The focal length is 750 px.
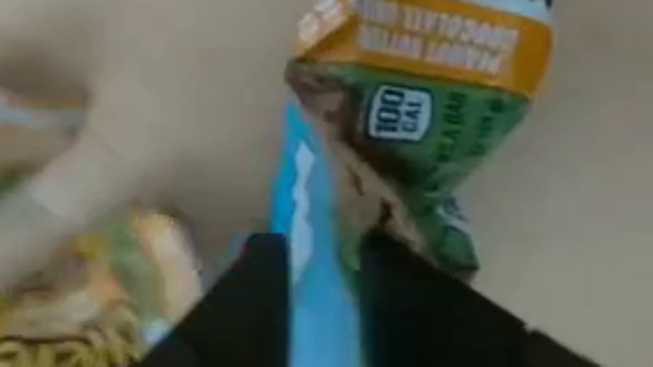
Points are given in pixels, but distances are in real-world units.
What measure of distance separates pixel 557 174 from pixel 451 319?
66 millimetres

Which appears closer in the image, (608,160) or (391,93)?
(391,93)

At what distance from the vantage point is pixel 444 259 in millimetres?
111

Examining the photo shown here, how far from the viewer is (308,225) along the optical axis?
0.11 m

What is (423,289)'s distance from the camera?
0.290 ft

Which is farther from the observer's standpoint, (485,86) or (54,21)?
(54,21)

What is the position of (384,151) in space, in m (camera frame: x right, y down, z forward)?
(0.007, -0.004, 0.102)

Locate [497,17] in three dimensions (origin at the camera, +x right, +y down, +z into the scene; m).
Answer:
(0.022, -0.021, 0.097)

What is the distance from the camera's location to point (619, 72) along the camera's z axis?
12.8 centimetres

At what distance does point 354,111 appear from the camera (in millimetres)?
99

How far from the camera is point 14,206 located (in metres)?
0.15

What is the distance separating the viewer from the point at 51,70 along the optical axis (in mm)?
136

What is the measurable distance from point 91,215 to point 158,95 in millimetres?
32

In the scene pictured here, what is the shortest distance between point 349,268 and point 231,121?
0.04 metres

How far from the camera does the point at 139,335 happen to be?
14.0cm

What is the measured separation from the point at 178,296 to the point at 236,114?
3.6 cm

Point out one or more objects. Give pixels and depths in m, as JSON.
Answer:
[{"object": "gold-and-green wrapped bar", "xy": [428, 75], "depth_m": 0.098}]

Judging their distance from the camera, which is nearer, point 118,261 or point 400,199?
point 400,199
